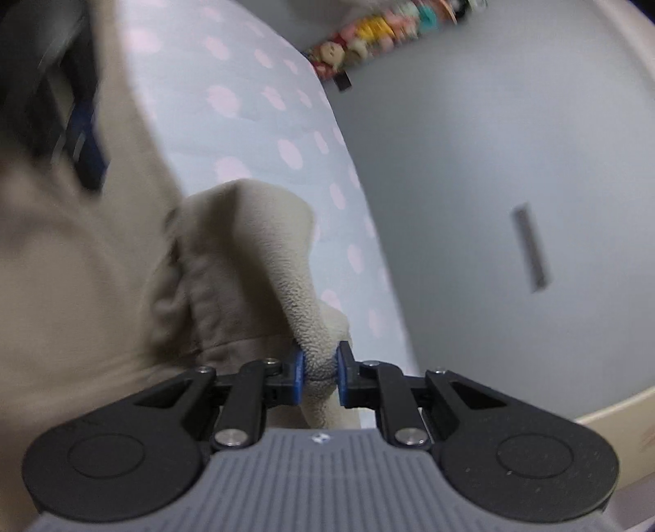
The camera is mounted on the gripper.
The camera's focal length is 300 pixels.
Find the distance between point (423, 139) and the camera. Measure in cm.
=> 136.5 centimeters.
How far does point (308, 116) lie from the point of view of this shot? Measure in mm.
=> 646 millimeters.
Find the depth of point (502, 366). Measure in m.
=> 1.228 meters.
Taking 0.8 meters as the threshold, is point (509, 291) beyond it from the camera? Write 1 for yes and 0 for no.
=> 1
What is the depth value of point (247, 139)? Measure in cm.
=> 42.7 centimeters.
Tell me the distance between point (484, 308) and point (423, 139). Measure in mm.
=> 872 millimeters.
